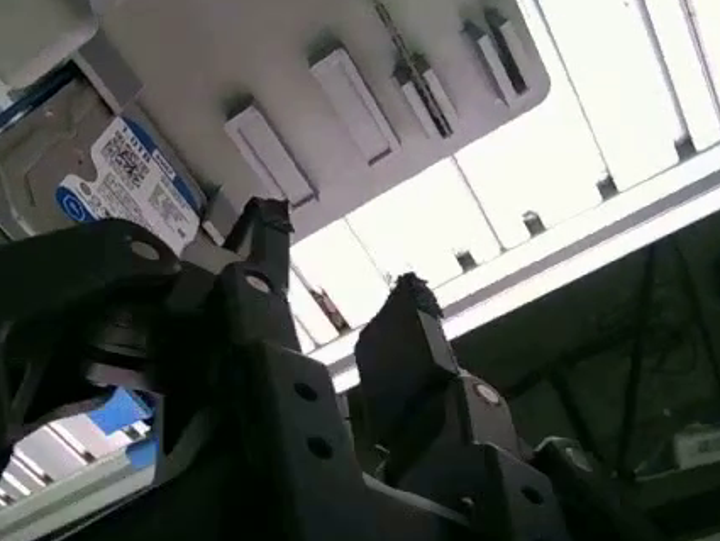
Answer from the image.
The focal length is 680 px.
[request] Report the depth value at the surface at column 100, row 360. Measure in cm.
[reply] 9.8 cm.
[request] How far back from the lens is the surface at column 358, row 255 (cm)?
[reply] 37.2 cm.
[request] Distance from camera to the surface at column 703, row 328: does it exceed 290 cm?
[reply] No.
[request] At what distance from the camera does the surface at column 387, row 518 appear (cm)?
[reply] 8.3 cm.
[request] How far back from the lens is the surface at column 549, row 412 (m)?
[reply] 1.481 m.
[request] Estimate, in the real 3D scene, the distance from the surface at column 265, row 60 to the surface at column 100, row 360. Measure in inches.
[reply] 9.3 in.
